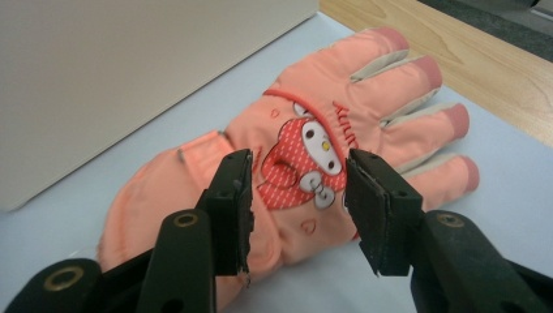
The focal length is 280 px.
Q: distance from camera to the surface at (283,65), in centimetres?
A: 22.6 cm
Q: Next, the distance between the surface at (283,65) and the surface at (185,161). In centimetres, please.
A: 12.4 cm
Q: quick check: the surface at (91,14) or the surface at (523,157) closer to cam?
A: the surface at (91,14)
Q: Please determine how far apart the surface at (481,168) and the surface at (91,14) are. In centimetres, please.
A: 23.3 cm
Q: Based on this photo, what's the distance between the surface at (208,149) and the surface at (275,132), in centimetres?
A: 3.8 cm
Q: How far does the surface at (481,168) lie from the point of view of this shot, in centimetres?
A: 16.8 cm
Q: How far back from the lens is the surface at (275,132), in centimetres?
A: 13.5 cm
